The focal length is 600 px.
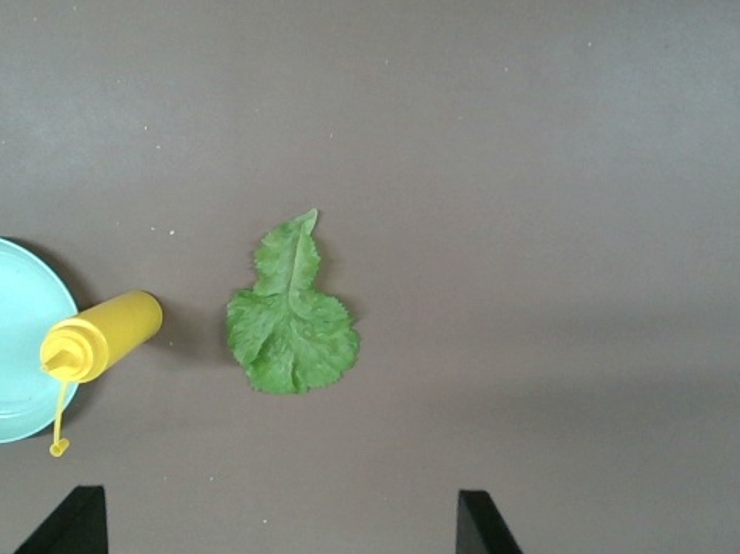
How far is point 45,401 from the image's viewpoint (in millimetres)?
539

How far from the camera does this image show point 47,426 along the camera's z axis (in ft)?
1.834

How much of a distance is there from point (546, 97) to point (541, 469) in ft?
1.122

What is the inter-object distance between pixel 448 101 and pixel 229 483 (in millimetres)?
412

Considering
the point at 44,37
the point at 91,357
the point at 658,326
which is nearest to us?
the point at 91,357

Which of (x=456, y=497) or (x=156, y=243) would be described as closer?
(x=156, y=243)

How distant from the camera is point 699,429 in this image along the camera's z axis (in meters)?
0.575

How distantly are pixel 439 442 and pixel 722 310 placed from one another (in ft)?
0.925

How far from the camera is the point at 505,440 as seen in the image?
571 mm

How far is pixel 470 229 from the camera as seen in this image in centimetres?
54.3

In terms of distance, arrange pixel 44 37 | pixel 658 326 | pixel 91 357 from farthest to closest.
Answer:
pixel 658 326
pixel 44 37
pixel 91 357

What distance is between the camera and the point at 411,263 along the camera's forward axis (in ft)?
1.790

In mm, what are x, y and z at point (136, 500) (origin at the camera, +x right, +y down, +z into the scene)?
(-231, 222, 571)

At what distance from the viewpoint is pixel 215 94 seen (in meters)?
0.519

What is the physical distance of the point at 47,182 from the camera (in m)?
0.525

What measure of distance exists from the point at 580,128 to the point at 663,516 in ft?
1.233

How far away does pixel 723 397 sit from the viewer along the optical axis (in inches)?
22.49

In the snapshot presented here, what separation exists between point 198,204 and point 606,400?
1.368 ft

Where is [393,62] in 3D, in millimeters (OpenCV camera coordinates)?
(19, -185, 520)

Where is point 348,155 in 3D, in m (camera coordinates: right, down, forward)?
(-0.020, -0.108, 0.531)

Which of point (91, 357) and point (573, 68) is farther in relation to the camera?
point (573, 68)

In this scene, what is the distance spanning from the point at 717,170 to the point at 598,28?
162 mm

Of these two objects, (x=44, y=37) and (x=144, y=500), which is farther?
(x=144, y=500)
